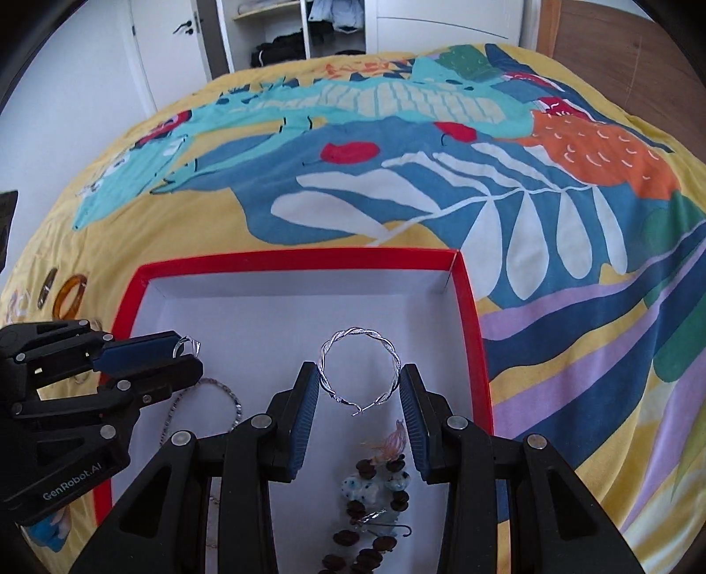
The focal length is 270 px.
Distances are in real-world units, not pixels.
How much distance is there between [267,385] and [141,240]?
221 millimetres

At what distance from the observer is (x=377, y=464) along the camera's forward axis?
0.111 meters

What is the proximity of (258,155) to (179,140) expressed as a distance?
0.274 m

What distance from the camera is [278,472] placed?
6.5 centimetres

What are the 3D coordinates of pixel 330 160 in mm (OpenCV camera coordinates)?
(-29, -142, 248)

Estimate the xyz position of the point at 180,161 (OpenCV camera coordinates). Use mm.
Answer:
(-268, -209, 303)

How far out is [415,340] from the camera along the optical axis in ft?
0.483

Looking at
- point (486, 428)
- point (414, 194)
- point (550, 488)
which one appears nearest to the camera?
point (550, 488)

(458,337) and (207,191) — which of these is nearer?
(458,337)

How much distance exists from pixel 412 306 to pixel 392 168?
0.128 meters

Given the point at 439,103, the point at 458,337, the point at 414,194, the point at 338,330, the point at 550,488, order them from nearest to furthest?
the point at 550,488
the point at 458,337
the point at 338,330
the point at 414,194
the point at 439,103

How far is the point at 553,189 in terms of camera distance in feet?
0.677

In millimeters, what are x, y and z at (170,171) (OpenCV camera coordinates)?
(-272, -187, 290)

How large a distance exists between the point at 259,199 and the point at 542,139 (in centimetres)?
36.8

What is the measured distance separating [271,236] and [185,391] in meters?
0.126

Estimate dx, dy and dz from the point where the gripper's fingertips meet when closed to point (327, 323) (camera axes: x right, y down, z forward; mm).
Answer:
(-19, -24, 26)

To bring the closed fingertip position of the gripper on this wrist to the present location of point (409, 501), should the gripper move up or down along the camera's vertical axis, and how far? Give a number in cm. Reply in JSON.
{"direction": "down", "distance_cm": 6.0}

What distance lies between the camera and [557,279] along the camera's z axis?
0.152 metres

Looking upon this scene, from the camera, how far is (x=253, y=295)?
163 millimetres

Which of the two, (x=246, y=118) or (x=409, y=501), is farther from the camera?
(x=246, y=118)

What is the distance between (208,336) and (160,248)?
120 millimetres

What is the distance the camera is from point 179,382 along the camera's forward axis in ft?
0.376

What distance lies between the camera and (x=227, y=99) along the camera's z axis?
441 mm

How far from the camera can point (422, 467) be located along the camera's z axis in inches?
2.77

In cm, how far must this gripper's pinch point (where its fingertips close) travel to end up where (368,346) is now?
2.2

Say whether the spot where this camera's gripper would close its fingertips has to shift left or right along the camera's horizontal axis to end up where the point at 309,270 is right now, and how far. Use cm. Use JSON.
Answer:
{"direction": "left", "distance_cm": 2.8}

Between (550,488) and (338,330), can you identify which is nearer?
(550,488)
